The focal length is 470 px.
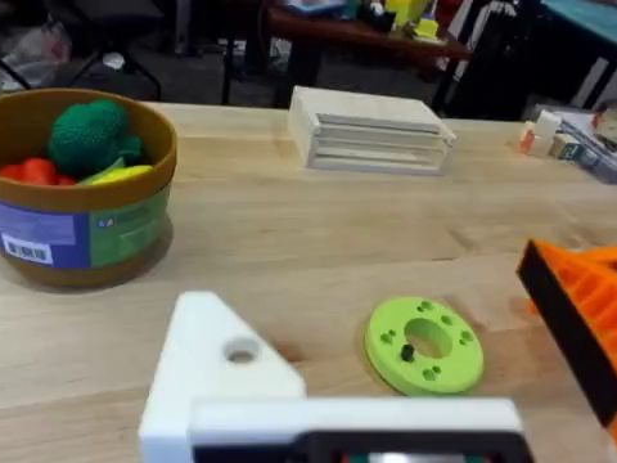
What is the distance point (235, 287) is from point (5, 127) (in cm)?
20.8

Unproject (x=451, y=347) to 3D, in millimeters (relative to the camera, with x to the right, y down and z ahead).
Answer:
(107, 87, 350)

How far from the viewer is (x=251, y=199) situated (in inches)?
18.73

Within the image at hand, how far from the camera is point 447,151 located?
57.7 cm

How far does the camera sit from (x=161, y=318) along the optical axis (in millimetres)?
338

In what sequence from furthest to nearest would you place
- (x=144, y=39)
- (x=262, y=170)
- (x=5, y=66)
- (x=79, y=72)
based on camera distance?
1. (x=144, y=39)
2. (x=79, y=72)
3. (x=5, y=66)
4. (x=262, y=170)

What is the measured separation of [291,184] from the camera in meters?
0.51

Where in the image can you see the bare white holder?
(219, 367)

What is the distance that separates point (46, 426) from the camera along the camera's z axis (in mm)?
264

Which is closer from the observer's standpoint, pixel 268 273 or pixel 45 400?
pixel 45 400

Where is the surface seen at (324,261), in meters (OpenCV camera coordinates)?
(0.015, 0.028, 0.425)

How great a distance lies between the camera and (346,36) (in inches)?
57.13

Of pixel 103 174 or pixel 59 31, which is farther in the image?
pixel 59 31

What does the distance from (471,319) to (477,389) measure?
0.236 feet

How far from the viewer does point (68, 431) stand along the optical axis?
264 millimetres

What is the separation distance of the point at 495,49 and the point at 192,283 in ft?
8.35

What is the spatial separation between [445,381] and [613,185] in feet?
1.78

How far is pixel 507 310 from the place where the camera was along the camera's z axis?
0.42m
